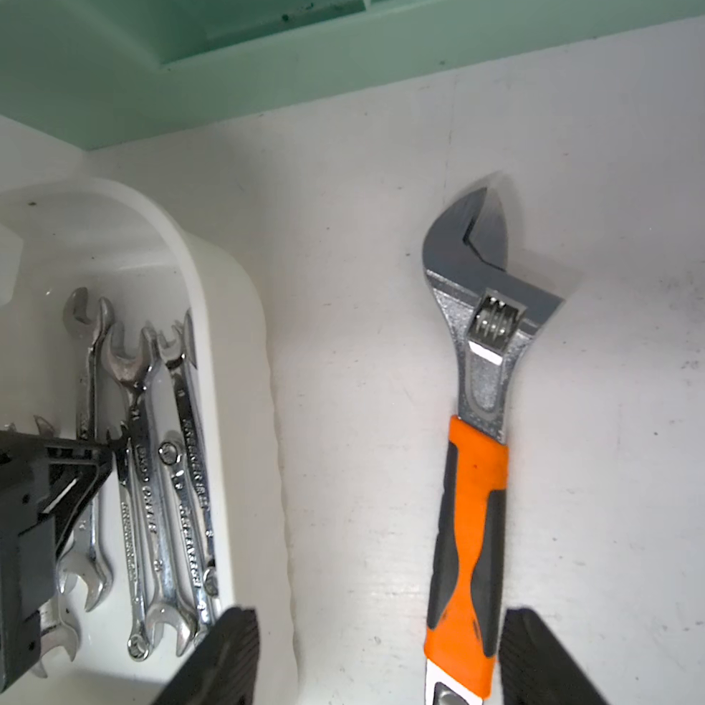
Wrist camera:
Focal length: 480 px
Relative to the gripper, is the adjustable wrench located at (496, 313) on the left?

no

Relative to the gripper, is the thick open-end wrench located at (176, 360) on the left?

yes

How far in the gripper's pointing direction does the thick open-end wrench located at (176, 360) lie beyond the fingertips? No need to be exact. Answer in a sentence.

The approach-axis offset between the TCP and the thick open-end wrench located at (176, 360) is 14 centimeters.

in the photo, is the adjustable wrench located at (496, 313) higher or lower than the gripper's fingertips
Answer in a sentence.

The adjustable wrench located at (496, 313) is higher in the photo.

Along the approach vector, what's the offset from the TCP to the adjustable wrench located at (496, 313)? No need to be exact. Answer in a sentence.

The forward offset of the adjustable wrench located at (496, 313) from the gripper's fingertips along the gripper's axis is 10 centimeters.

